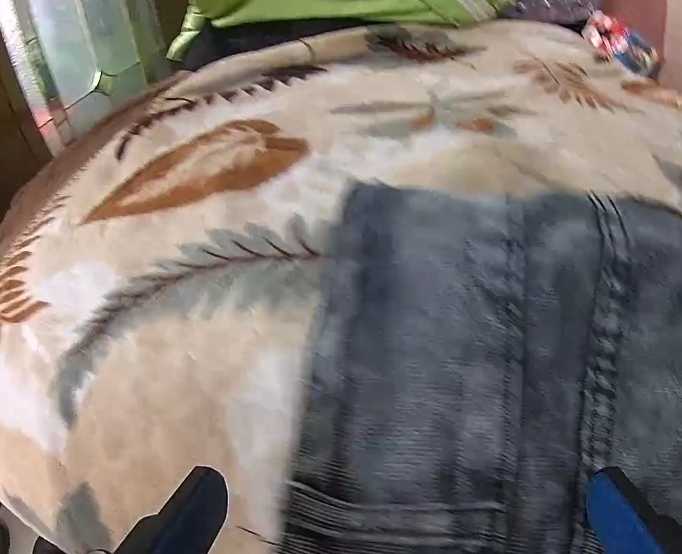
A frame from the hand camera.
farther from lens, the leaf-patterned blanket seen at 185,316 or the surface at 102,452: the leaf-patterned blanket seen at 185,316
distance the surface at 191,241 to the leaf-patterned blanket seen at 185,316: 5 cm
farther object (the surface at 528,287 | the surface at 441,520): the surface at 528,287
